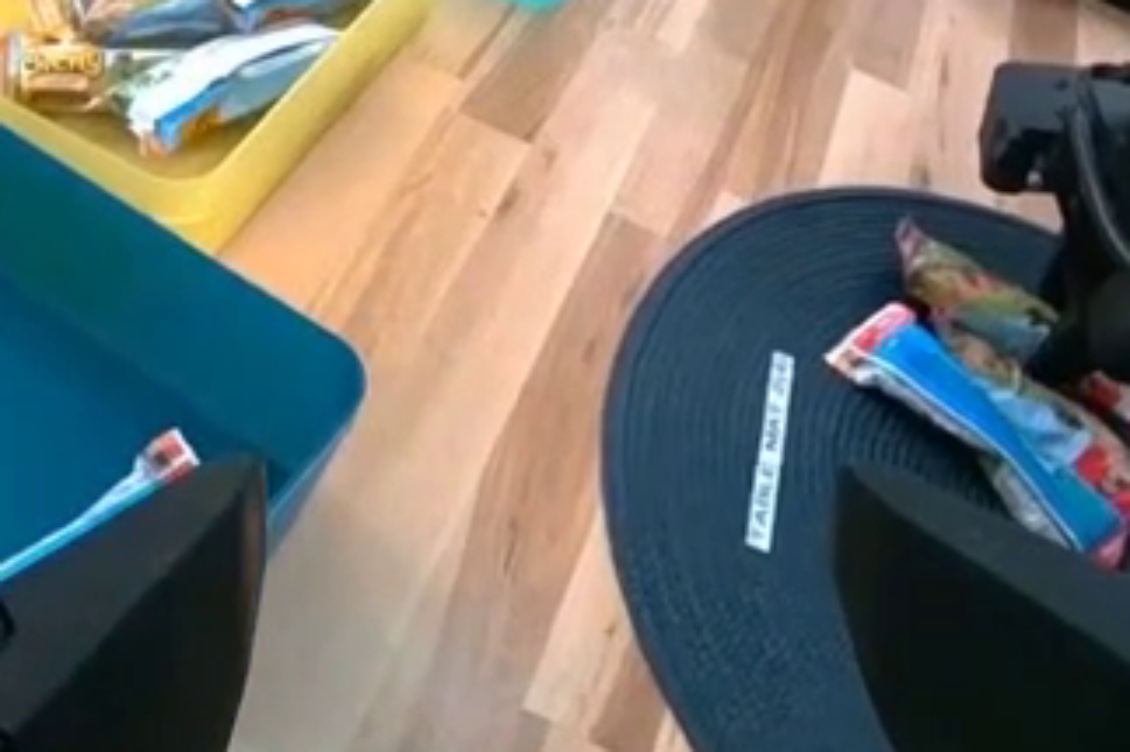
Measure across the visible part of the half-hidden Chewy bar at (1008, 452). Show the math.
Actual size ≈ 12.9 cm
Edge pixels: (858, 328), (1120, 544)
Apparent size = sqrt((1120 - 858)^2 + (544 - 328)^2) = 340 px
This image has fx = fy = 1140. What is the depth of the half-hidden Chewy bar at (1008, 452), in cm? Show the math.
Depth = focal length * actual size / apparent size = 1140 * 12.9 / 340 = 43.3 cm
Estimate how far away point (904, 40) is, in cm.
65.9
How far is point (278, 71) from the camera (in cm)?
47.0
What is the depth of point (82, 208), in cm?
37.3
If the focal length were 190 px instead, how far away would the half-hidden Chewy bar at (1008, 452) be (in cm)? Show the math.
Depth = focal length * actual size / apparent size = 190 * 12.9 / 340 = 7.2 cm
